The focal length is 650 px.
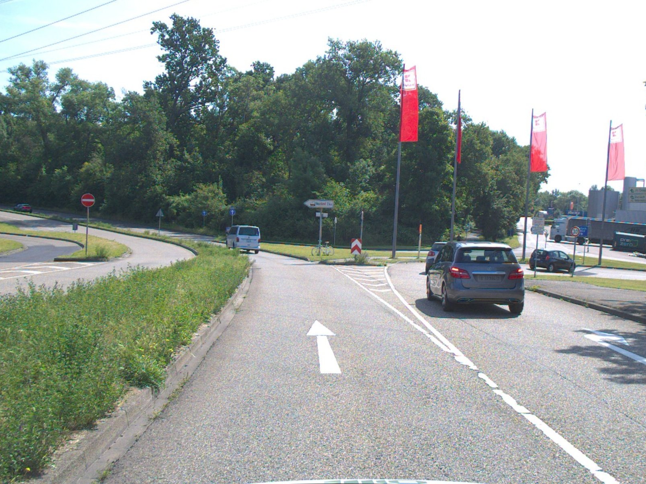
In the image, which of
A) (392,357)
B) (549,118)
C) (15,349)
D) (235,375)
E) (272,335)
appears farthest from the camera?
(549,118)

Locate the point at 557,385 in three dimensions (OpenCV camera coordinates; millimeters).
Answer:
(2538, 1482, 6982)

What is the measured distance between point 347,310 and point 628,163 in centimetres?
4657

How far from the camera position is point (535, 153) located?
167 feet

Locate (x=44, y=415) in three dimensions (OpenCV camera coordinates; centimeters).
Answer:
(-171, 102, 406)

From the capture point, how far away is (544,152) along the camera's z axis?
50.6m

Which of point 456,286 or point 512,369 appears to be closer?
point 512,369

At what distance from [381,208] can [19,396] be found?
74.1 metres

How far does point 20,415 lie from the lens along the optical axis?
14.4 feet

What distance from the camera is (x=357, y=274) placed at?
86.5ft

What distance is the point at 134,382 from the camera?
577 cm

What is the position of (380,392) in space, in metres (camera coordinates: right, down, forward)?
(0.59, 1.45, 6.57)

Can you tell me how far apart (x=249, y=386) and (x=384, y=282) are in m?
16.5

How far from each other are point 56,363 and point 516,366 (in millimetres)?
5523

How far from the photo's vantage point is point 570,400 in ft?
21.0

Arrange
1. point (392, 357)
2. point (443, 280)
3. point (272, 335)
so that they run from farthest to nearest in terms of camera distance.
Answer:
point (443, 280) → point (272, 335) → point (392, 357)

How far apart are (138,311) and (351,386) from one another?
3.19 m

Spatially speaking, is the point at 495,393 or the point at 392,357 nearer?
the point at 495,393

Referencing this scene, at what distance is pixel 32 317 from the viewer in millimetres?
6513

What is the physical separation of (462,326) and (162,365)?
6.84 metres

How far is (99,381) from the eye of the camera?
574cm

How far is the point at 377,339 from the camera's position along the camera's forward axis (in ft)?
34.0

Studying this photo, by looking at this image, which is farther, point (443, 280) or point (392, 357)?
point (443, 280)
